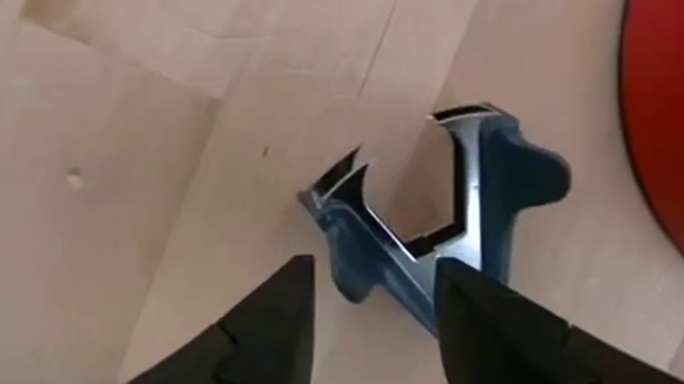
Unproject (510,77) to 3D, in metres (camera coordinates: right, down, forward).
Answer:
(0.040, -0.027, 0.130)

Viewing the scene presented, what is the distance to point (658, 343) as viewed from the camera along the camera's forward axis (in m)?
0.15

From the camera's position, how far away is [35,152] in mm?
116

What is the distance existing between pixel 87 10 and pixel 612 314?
0.15m

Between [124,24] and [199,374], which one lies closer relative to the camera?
[199,374]

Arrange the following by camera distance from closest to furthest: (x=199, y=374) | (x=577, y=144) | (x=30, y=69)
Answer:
(x=199, y=374) → (x=30, y=69) → (x=577, y=144)

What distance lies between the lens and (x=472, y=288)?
0.294 feet

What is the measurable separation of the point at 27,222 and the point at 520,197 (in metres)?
0.11

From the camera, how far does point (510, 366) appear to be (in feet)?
0.24

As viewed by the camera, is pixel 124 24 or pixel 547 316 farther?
pixel 124 24

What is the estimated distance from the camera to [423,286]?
119 mm

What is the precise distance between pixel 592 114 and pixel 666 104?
0.02 m

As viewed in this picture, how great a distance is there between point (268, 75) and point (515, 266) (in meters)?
0.08

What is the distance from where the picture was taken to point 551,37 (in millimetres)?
130

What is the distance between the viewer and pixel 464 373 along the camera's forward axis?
0.09 metres

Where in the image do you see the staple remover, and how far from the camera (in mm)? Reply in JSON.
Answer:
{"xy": [494, 194], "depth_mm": 123}

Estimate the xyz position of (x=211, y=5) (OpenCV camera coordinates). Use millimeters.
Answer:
(-29, -41, 118)

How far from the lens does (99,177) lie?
11.9cm
